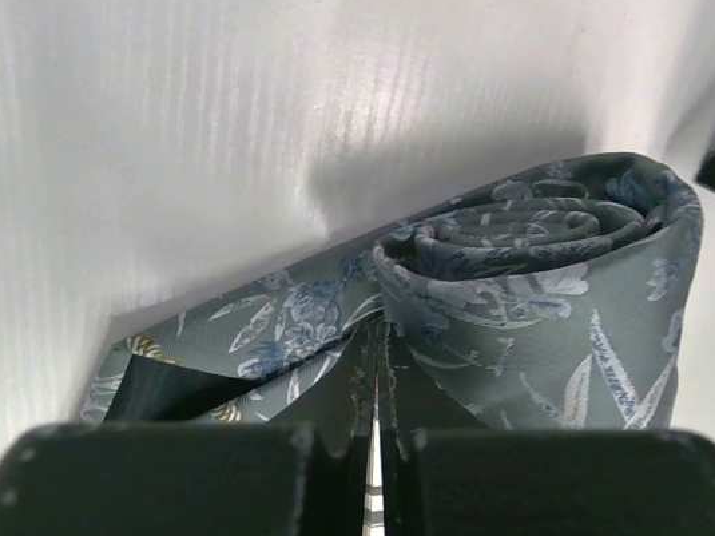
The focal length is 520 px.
Checking: how far is the point at x=447, y=115 from my camera right now? Tell me briefly.
Roughly 16.1 cm from the viewpoint.
Checking: how far is the point at x=694, y=326 from my camera right now? Tell me briefly.
Roughly 24.9 cm from the viewpoint.
Checking: how far is the point at x=219, y=118 from my camera right now? Tell me briefly.
Roughly 14.1 cm from the viewpoint.
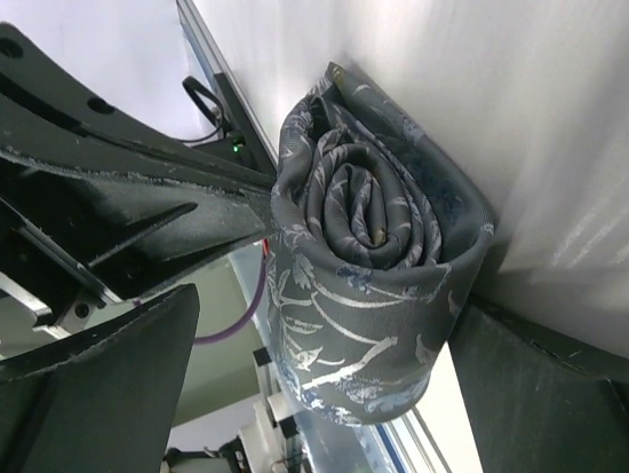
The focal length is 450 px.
Checking: how far is the point at x=52, y=254 from my camera right now? Tell me briefly.
Roughly 16.7 cm from the viewpoint.
Checking: how far is the point at x=24, y=449 from my camera right now? Tell me briefly.
Roughly 6.8 cm from the viewpoint.
Checking: how far is the point at x=269, y=192 from my camera right now? Tell me briefly.
Roughly 16.5 cm from the viewpoint.
